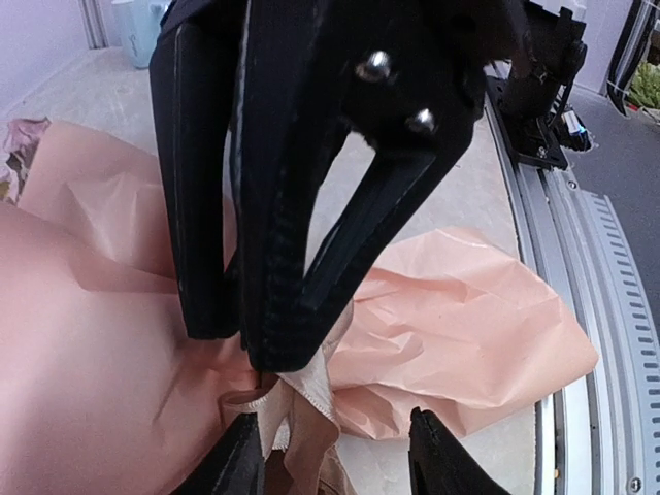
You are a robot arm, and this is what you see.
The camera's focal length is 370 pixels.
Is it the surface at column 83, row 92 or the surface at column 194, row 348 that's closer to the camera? the surface at column 194, row 348
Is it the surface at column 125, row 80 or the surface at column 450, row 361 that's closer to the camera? the surface at column 450, row 361
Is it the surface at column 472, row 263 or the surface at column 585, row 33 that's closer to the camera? the surface at column 472, row 263
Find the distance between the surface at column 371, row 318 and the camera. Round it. ~7in
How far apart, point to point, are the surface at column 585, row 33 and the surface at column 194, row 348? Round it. ~27in
